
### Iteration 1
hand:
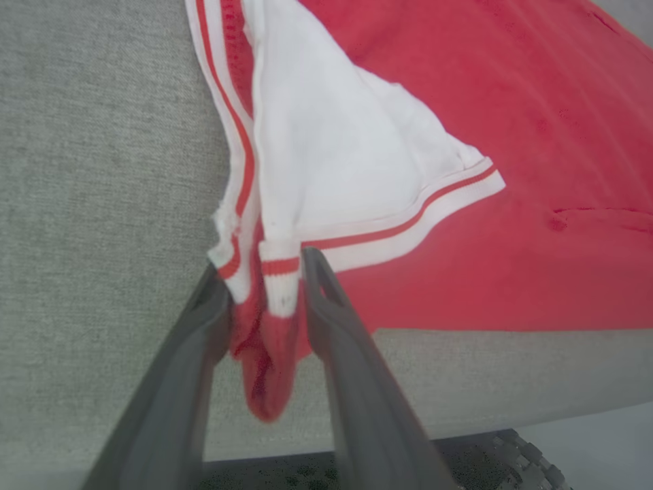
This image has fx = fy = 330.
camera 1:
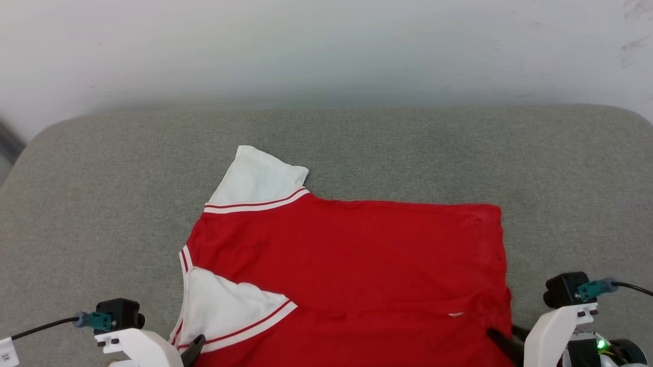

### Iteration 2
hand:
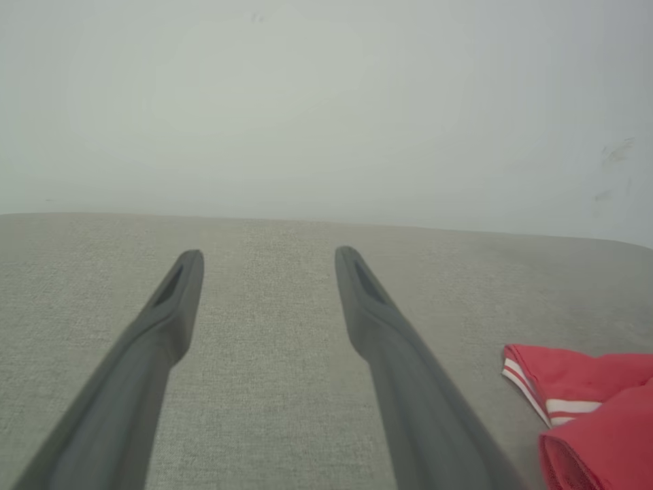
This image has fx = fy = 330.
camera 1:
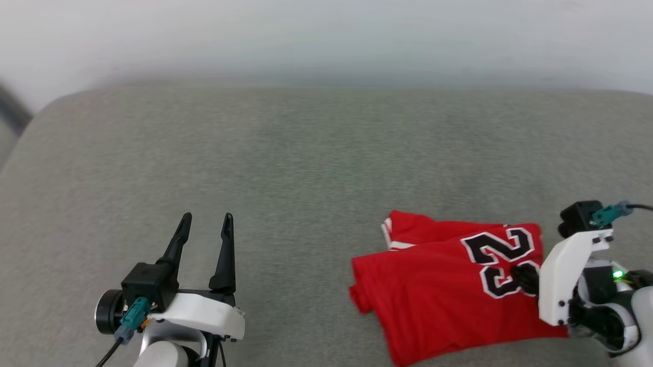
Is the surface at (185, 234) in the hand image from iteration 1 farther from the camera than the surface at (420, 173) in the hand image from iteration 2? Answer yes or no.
no

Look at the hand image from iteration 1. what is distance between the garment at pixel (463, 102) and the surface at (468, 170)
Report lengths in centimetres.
~4.3 cm


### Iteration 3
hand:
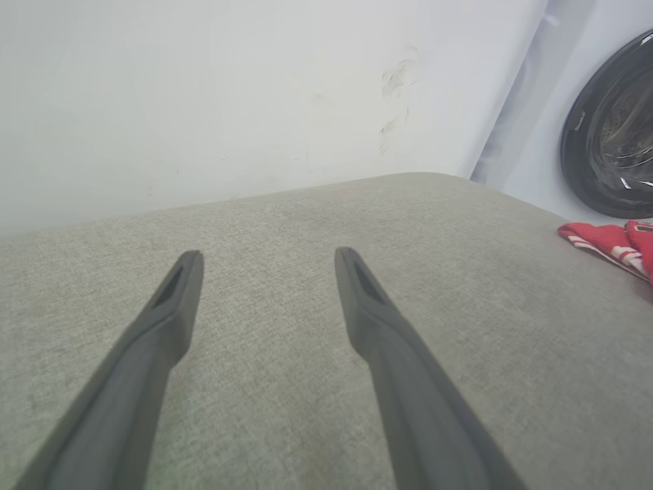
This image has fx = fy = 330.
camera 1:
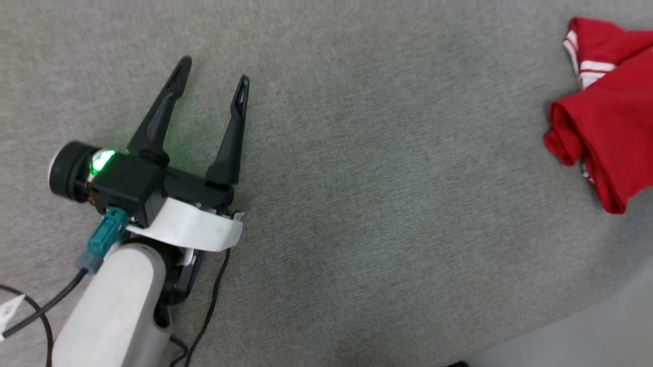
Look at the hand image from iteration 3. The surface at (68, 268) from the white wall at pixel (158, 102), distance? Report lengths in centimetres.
~27.2 cm

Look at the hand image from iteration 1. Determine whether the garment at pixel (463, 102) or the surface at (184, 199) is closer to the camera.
the surface at (184, 199)

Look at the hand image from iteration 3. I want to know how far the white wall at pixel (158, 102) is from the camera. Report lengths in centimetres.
~37.4 cm

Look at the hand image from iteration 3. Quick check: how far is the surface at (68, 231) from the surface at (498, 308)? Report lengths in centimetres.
~30.3 cm

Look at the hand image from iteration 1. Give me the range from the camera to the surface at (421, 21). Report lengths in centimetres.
~18.3 cm

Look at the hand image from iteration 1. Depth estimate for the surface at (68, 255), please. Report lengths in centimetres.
~11.1 cm

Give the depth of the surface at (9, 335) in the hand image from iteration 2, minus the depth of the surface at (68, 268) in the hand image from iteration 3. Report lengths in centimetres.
4.2 cm

